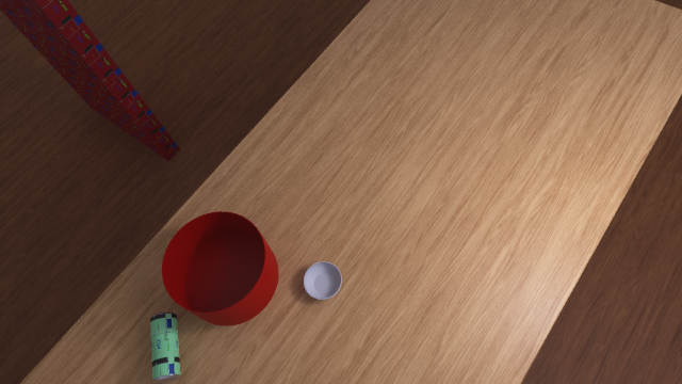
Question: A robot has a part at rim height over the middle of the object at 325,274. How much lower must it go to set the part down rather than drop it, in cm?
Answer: 2.4

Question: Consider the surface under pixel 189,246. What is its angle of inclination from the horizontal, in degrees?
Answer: 89

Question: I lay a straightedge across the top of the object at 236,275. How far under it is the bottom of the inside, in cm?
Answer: 11.4

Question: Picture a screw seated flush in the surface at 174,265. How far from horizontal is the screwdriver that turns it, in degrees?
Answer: 0

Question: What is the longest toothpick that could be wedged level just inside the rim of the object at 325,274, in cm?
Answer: 8.0

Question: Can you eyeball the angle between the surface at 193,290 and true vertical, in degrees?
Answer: 90

